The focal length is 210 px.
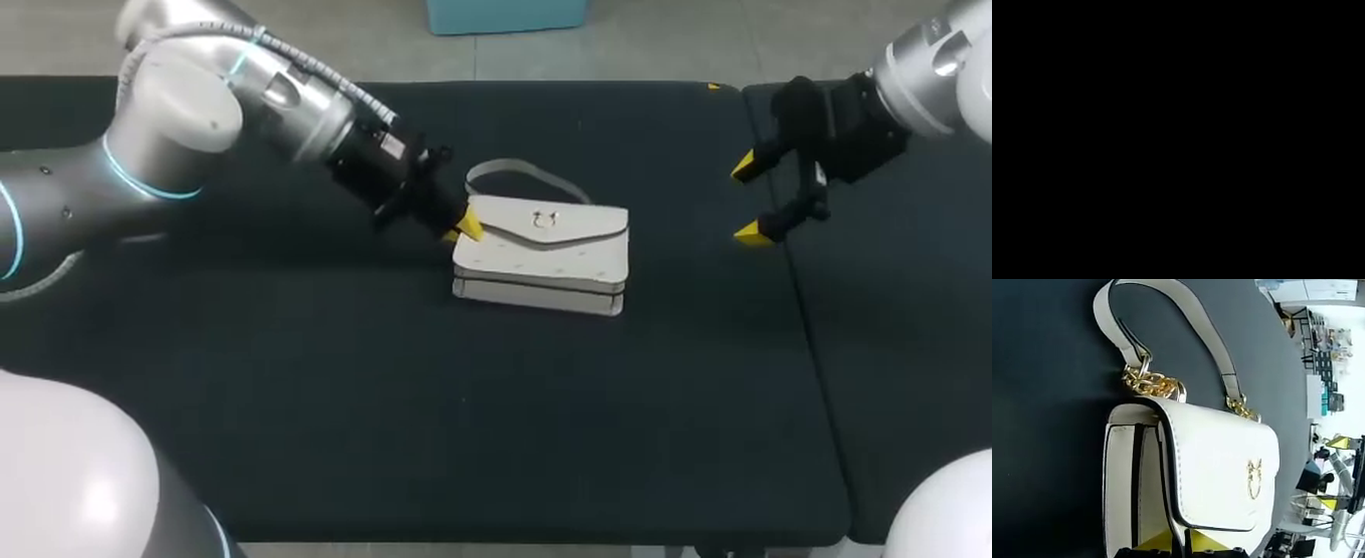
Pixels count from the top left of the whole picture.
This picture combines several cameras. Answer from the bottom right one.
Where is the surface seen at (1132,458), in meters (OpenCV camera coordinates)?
(-0.025, 0.021, 0.111)

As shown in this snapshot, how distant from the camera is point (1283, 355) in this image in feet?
1.84

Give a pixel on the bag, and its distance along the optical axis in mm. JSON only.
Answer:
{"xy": [1206, 469], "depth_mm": 103}

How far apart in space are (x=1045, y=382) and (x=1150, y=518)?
0.297ft

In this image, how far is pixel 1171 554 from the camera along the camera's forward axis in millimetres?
74

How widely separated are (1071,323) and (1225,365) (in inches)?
6.59

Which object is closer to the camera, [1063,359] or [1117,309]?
[1063,359]

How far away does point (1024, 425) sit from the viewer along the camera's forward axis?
84 mm

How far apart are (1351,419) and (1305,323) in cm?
254.9

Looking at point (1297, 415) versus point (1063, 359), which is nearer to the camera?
point (1063, 359)

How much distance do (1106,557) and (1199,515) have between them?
0.241 ft

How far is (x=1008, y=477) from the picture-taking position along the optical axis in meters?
0.07

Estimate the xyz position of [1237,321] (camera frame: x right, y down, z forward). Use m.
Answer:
(0.084, -0.144, 0.280)

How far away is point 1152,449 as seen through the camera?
101 millimetres

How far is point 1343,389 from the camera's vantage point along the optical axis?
403.2 cm

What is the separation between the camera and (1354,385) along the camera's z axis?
3.86m

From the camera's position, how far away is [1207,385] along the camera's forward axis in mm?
213

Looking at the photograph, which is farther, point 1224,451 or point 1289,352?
point 1289,352
